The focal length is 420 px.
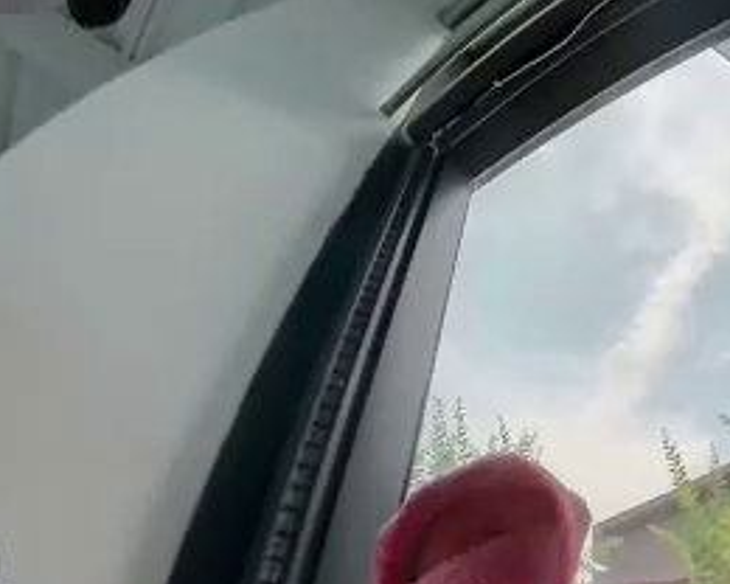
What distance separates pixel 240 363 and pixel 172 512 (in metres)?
0.11

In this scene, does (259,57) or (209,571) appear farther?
(259,57)

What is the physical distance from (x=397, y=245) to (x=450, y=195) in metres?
0.15

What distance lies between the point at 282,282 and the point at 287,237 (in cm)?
4.8

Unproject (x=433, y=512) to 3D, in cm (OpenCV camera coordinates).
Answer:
(1.4, 4.8, 8.3)

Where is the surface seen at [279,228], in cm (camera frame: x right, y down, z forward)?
(-7.3, -5.5, 38.3)

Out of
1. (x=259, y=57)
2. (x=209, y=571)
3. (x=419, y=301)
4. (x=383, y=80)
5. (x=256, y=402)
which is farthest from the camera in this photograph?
(x=383, y=80)

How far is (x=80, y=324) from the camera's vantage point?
9.71 inches

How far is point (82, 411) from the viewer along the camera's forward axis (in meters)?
0.22

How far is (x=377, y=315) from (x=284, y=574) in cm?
20.0

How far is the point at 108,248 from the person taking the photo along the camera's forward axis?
0.28 meters

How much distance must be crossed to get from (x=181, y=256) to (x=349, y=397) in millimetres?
157

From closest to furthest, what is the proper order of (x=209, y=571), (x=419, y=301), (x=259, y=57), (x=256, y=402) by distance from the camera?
(x=209, y=571)
(x=256, y=402)
(x=419, y=301)
(x=259, y=57)

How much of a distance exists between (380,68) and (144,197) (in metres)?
0.47

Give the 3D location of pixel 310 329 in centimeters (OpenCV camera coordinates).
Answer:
(-4.3, 2.8, 33.9)

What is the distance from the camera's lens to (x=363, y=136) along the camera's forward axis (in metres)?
0.54

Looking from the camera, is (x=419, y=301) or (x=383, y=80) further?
(x=383, y=80)

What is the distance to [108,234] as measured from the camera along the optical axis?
0.939ft

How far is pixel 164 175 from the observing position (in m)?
0.34

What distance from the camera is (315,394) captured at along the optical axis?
0.910 ft

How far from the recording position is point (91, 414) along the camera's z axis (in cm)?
22.4

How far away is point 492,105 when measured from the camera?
46.7cm

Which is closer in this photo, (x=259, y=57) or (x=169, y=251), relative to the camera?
(x=169, y=251)
